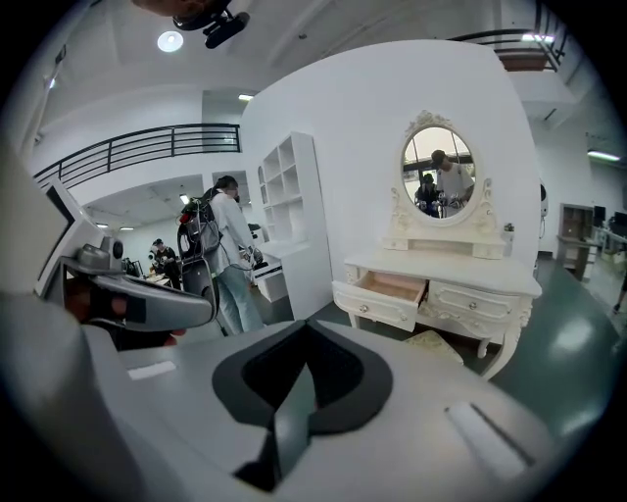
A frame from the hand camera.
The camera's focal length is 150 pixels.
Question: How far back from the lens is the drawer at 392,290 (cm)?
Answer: 70.0 centimetres.

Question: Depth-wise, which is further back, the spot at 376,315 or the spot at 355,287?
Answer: Probably the spot at 355,287.

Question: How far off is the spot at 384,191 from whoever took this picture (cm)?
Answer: The spot at 384,191 sits about 96.2 centimetres away.

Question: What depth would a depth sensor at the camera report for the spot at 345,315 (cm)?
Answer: The camera is 145.0 centimetres from the spot at 345,315.

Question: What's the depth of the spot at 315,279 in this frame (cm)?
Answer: 151.8 centimetres, roughly.

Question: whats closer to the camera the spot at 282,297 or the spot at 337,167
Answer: That would be the spot at 337,167.

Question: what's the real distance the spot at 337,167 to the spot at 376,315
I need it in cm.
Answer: Roughly 119.9 centimetres in a straight line.

